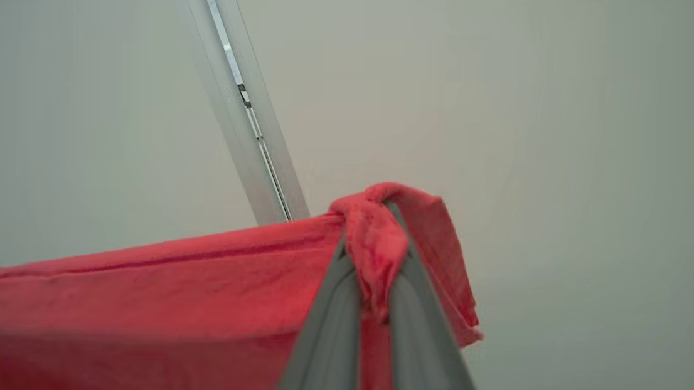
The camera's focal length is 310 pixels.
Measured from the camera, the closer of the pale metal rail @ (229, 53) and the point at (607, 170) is the point at (607, 170).
